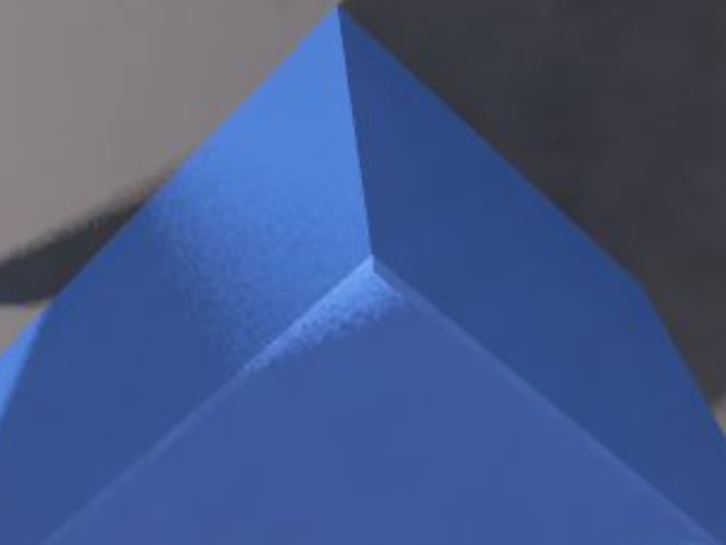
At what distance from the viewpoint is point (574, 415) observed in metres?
0.058

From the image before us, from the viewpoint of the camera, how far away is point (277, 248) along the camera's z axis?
0.060 metres

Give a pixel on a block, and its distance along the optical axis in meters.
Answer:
[296,512], 0.059 meters

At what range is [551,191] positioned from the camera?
97mm

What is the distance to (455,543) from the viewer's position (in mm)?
61

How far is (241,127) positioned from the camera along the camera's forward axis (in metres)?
0.084
